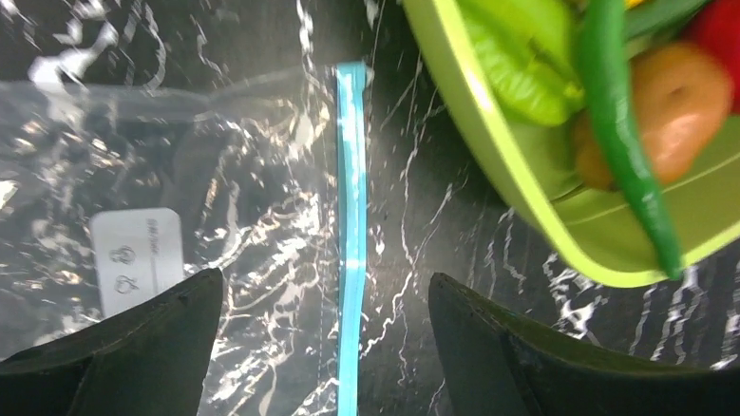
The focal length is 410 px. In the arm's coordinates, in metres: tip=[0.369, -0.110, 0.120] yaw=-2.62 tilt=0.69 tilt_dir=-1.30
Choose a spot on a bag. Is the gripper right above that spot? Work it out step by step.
Bag: at (114, 189)
Spot straight below the gripper: (290, 226)
Gap right in the picture ≈ -0.097 m
Gap up in the picture ≈ 0.024 m
Picture right, in the arm's axes = (cos(yaw), sin(yaw)) = (cos(-2.62), sin(-2.62)) = (-0.867, -0.498)
Picture up, in the arm's axes = (-sin(yaw), cos(yaw)) = (0.498, -0.867)
Move = gap right × picture right + gap up × picture up = -0.097 × (-0.867, -0.498) + 0.024 × (0.498, -0.867) = (0.096, 0.027) m
Target = tip + move = (0.369, -0.110) + (0.096, 0.027) = (0.465, -0.083) m
Length of the move = √(0.096² + 0.027²) = 0.100 m
Lined up (within 0.02 m)? 0.100 ≥ 0.02, so no
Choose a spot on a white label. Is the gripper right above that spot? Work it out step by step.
White label: at (137, 244)
Spot straight below the gripper: (290, 226)
Gap right in the picture ≈ -0.085 m
Gap up in the picture ≈ -0.004 m
Picture right, in the arm's axes = (cos(yaw), sin(yaw)) = (cos(-2.62), sin(-2.62)) = (-0.867, -0.498)
Picture up, in the arm's axes = (-sin(yaw), cos(yaw)) = (0.498, -0.867)
Move = gap right × picture right + gap up × picture up = -0.085 × (-0.867, -0.498) + (-0.004) × (0.498, -0.867) = (0.072, 0.046) m
Target = tip + move = (0.369, -0.110) + (0.072, 0.046) = (0.441, -0.064) m
Length of the move = √(0.072² + 0.046²) = 0.085 m
Lined up (within 0.02 m)? 0.085 ≥ 0.02, so no
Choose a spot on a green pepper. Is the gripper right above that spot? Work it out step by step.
Green pepper: at (604, 68)
Spot straight below the gripper: (290, 226)
Gap right in the picture ≈ 0.146 m
Gap up in the picture ≈ 0.086 m
Picture right, in the arm's axes = (cos(yaw), sin(yaw)) = (cos(-2.62), sin(-2.62)) = (-0.867, -0.498)
Picture up, in the arm's axes = (-sin(yaw), cos(yaw)) = (0.498, -0.867)
Move = gap right × picture right + gap up × picture up = 0.146 × (-0.867, -0.498) + 0.086 × (0.498, -0.867) = (-0.084, -0.147) m
Target = tip + move = (0.369, -0.110) + (-0.084, -0.147) = (0.285, -0.257) m
Length of the move = √((-0.084)² + (-0.147)²) = 0.169 m
Lined up (within 0.02 m)? 0.169 ≥ 0.02, so no
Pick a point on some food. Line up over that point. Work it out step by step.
Food: at (713, 32)
Spot straight below the gripper: (290, 226)
Gap right in the picture ≈ 0.232 m
Gap up in the picture ≈ 0.111 m
Picture right, in the arm's axes = (cos(yaw), sin(yaw)) = (cos(-2.62), sin(-2.62)) = (-0.867, -0.498)
Picture up, in the arm's axes = (-sin(yaw), cos(yaw)) = (0.498, -0.867)
Move = gap right × picture right + gap up × picture up = 0.232 × (-0.867, -0.498) + 0.111 × (0.498, -0.867) = (-0.146, -0.212) m
Target = tip + move = (0.369, -0.110) + (-0.146, -0.212) = (0.223, -0.322) m
Length of the move = √((-0.146)² + (-0.212)²) = 0.257 m
Lined up before the move (within 0.02 m)? 0.257 ≥ 0.02, so no
